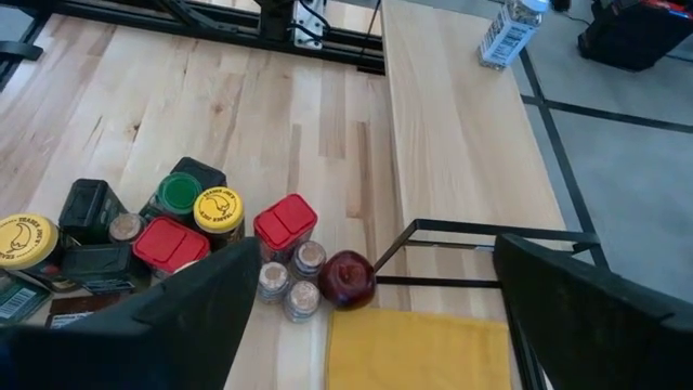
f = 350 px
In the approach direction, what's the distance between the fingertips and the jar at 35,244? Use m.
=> 0.185 metres.
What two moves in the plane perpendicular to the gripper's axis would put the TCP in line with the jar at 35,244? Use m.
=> Left: 0.294 metres / down: 0.099 metres.
